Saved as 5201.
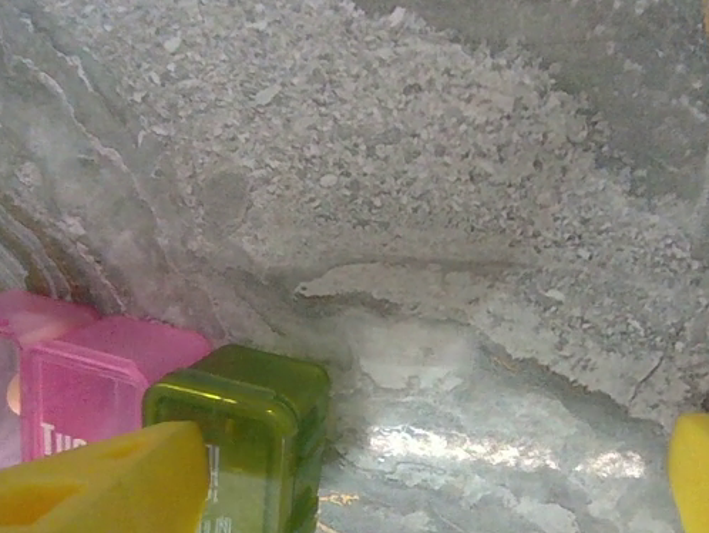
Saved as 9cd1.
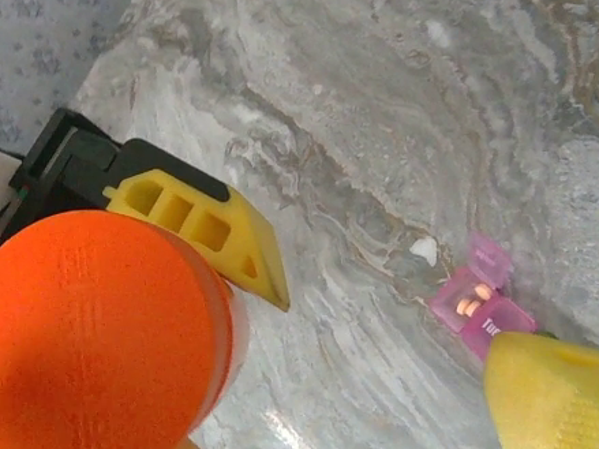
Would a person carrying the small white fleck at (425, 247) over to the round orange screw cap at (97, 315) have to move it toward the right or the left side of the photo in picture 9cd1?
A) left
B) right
A

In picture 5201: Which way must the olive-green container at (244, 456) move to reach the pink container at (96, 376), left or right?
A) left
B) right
A

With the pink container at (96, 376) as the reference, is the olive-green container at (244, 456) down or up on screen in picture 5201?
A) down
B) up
A

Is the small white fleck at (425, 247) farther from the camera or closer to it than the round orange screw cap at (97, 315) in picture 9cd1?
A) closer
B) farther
B

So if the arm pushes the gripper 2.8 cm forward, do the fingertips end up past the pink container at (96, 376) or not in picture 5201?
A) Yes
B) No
A

